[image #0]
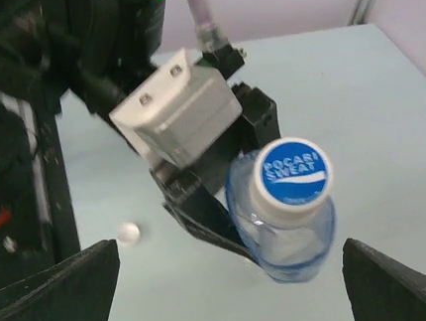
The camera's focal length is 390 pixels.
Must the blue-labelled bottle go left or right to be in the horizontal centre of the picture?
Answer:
left
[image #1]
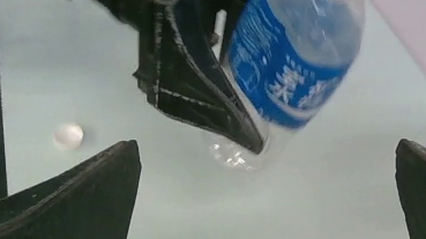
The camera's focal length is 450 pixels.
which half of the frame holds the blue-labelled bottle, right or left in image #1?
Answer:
right
